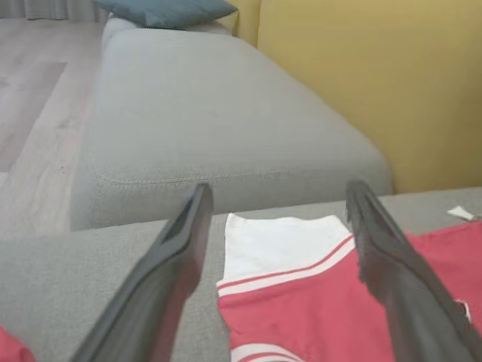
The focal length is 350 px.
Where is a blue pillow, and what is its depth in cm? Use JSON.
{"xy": [167, 6], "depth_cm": 144.3}
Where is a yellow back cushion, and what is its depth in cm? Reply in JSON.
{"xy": [440, 53], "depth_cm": 61.6}
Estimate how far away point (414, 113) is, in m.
0.675
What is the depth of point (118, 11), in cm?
149.0
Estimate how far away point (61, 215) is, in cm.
89.1
